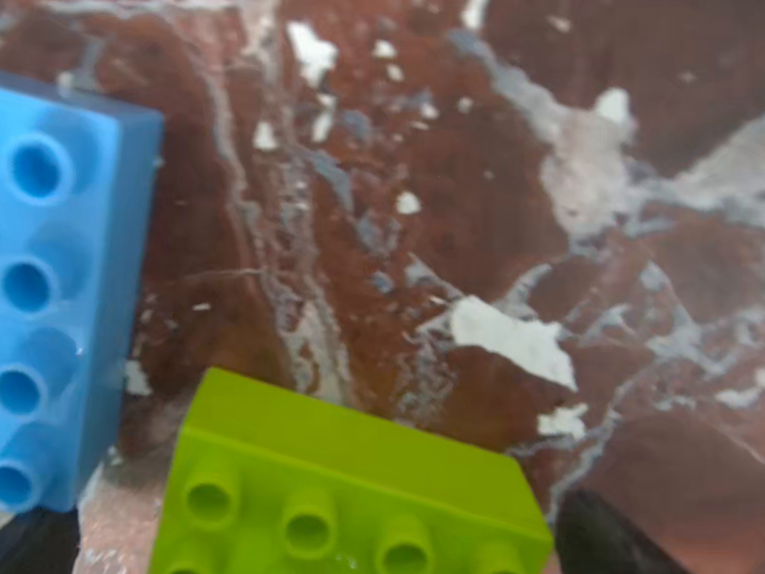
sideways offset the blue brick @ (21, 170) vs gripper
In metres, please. 0.04 m left
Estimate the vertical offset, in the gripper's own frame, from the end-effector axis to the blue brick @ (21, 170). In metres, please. 0.06 m up
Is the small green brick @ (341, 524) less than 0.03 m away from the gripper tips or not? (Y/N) Y
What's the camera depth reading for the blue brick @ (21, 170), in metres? 0.07 m
